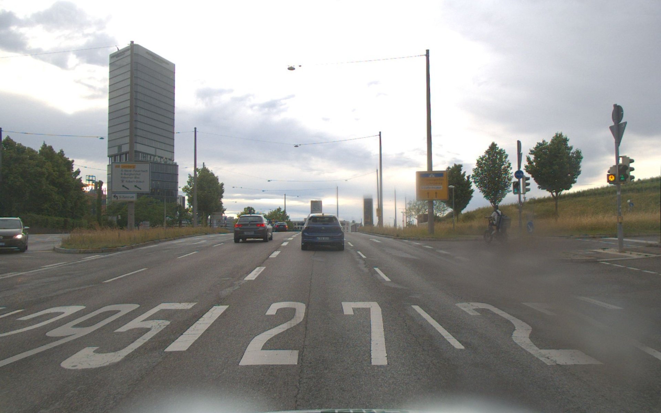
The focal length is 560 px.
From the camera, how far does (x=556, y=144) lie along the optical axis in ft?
118

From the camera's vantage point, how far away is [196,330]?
23.8ft

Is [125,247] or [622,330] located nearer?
[622,330]

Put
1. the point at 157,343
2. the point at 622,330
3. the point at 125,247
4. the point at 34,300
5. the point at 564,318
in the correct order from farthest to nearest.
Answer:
the point at 125,247 → the point at 34,300 → the point at 564,318 → the point at 622,330 → the point at 157,343

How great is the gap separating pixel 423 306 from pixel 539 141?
30814 millimetres

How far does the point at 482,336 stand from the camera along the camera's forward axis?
271 inches

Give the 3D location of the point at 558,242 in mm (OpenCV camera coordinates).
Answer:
(9378, 1572, 23462)

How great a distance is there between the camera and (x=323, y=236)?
2137cm

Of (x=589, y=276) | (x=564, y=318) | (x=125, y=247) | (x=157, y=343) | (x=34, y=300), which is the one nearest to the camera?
(x=157, y=343)

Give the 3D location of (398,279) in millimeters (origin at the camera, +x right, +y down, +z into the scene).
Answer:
(1436, 1694, 12836)

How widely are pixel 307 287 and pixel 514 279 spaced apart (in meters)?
4.97

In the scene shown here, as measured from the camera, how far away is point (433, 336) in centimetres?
679

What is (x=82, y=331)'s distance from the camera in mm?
7405

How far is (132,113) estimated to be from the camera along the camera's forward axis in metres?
34.8

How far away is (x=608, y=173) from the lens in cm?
1856

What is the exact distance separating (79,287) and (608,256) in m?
14.6

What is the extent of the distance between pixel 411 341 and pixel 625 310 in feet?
13.9

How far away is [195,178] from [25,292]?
66231 mm

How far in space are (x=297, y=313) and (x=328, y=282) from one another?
368 centimetres

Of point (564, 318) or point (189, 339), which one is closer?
point (189, 339)

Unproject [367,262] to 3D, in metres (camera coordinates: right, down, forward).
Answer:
(0.97, 1.73, 17.15)

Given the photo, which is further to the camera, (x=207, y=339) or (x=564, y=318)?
(x=564, y=318)

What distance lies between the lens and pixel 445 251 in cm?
2128
